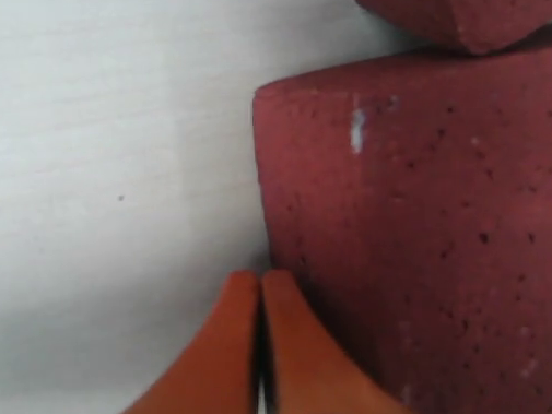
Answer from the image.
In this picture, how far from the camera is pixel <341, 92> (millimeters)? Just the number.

90

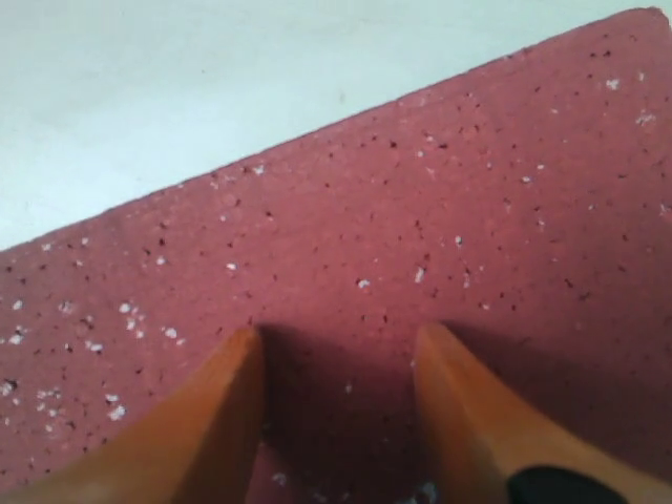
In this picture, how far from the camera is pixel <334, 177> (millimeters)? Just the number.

123

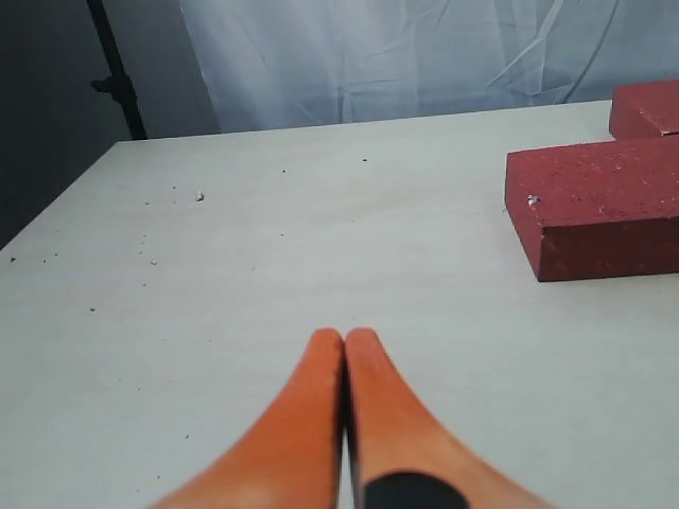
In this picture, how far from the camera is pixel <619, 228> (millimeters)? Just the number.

356

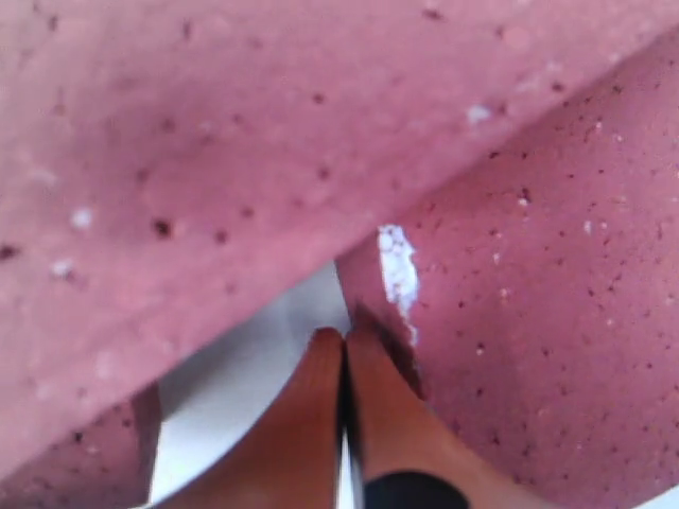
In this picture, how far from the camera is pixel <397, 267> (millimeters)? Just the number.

104

